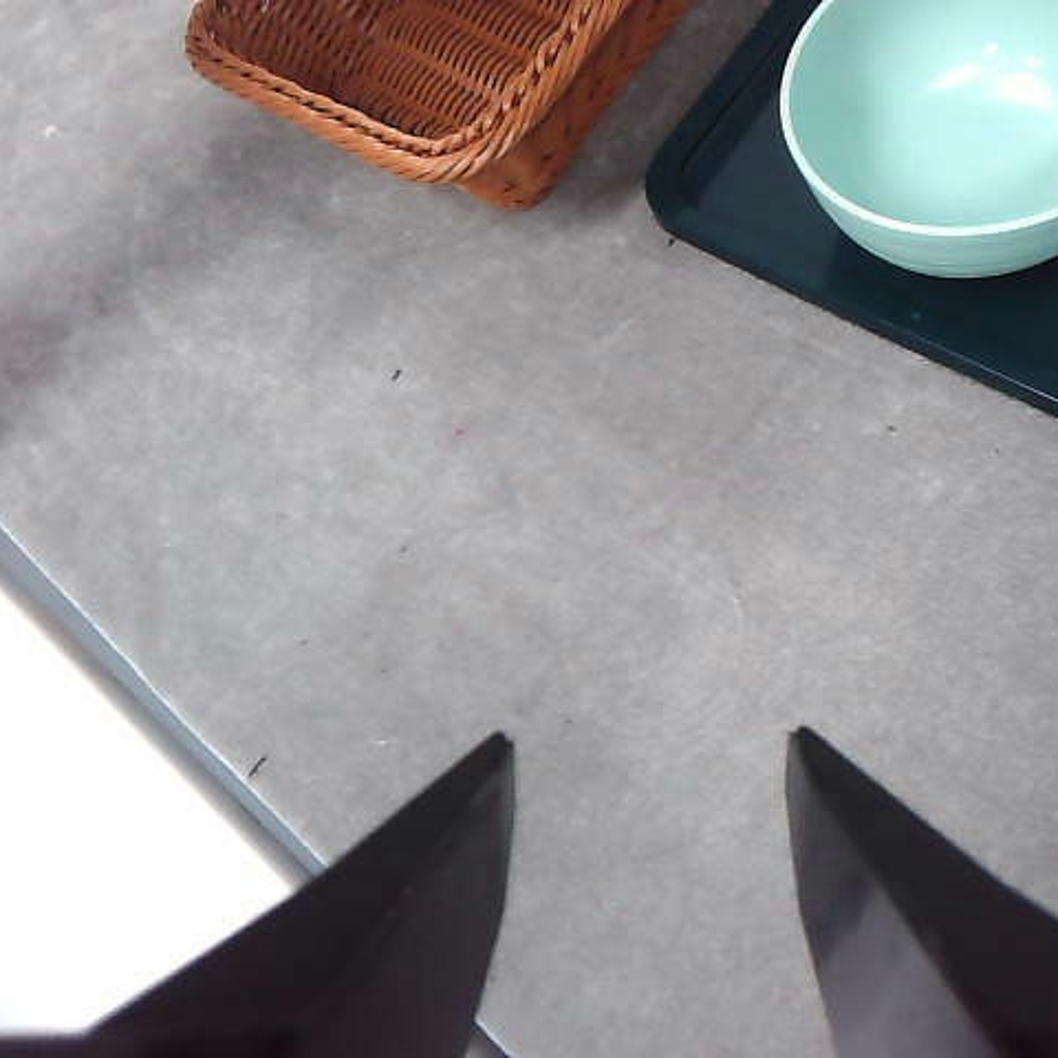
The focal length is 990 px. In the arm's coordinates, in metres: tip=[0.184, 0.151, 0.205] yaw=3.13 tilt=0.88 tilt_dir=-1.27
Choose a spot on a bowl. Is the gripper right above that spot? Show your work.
Bowl: pixel (988, 124)
Where the gripper would land: (866, 904)
Offset right in the image ≈ 0.067 m
Offset up in the image ≈ 0.252 m
Image right, in the arm's axes = (cos(yaw), sin(yaw)) = (cos(3.13), sin(3.13)) = (-1.000, 0.012)
Image up, in the arm's axes = (-sin(yaw), cos(yaw)) = (-0.012, -1.000)
Move = offset right × image right + offset up × image up = 0.067 × (-1.000, 0.012) + 0.252 × (-0.012, -1.000) = (-0.070, -0.251) m
Goal = tip + move = (0.184, 0.151) + (-0.070, -0.251) = (0.114, -0.100) m
Length of the move = √((-0.070)² + (-0.251)²) = 0.261 m
Lined up (within 0.02 m)? 0.261 ≥ 0.02, so no
